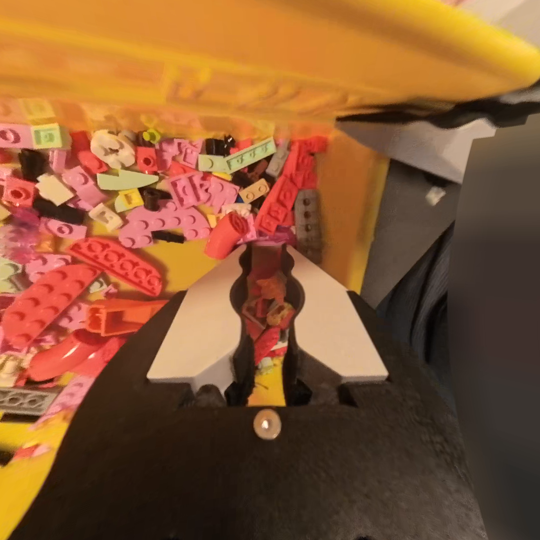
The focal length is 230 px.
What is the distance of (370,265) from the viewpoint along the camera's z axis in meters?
0.228

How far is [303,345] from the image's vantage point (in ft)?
0.237

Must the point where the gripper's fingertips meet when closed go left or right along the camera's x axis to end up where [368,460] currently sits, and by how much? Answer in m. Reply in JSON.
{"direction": "right", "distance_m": 0.019}

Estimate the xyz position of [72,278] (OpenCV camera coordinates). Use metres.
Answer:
(-0.092, 0.004, 0.106)

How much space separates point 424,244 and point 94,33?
0.301 m

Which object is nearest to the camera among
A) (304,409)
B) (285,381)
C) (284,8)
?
(284,8)

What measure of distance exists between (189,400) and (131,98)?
0.277 ft

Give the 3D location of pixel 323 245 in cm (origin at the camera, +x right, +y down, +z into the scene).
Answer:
(3.8, -1.7, 16.2)

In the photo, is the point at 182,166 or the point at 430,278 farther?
the point at 430,278

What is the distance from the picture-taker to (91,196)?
102 millimetres

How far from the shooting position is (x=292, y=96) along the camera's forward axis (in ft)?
0.213

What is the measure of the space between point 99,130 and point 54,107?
0.027 meters

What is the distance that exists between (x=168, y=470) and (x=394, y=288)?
33.4 centimetres

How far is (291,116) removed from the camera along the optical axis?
86 mm

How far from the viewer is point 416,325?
0.936ft

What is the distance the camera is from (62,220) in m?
0.100

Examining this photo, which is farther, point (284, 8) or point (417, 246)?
point (417, 246)

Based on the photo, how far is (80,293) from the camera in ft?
0.382

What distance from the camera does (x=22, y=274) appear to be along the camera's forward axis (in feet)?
0.341

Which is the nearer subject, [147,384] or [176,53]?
[176,53]

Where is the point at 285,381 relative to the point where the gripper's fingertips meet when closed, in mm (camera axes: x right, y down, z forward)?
(13, 114, 48)

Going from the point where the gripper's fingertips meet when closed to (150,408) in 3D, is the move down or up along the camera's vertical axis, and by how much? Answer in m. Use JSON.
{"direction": "down", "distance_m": 0.050}

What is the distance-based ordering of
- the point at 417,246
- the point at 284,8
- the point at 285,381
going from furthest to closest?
1. the point at 417,246
2. the point at 285,381
3. the point at 284,8

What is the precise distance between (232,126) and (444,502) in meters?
0.127

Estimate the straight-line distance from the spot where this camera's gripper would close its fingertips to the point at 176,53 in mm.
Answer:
115

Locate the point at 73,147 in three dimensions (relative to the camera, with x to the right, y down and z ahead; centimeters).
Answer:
(-8.2, -5.1, 9.5)

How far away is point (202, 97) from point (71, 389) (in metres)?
0.168
